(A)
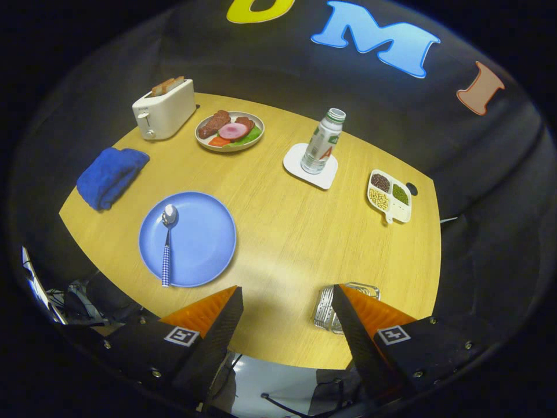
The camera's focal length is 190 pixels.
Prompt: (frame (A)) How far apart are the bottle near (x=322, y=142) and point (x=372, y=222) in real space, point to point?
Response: 25.0 cm

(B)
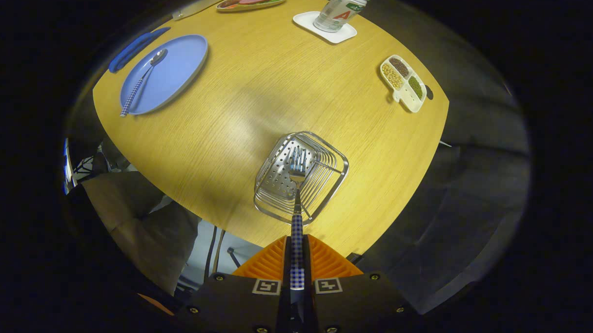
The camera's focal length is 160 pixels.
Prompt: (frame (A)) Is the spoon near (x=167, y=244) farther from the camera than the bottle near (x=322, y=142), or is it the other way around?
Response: The bottle

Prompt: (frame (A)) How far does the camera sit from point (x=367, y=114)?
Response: 50.7 cm

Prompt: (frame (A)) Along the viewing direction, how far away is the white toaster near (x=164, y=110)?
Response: 38.0 cm

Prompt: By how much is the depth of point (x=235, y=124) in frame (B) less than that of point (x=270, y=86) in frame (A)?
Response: 33.4 cm

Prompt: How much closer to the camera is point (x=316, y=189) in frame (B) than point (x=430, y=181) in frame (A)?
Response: 29.1 cm

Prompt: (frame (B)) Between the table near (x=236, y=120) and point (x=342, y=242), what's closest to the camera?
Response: The table near (x=236, y=120)

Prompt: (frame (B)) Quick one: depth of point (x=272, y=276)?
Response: 7.2 cm

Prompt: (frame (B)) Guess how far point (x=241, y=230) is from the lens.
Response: 26.0 cm

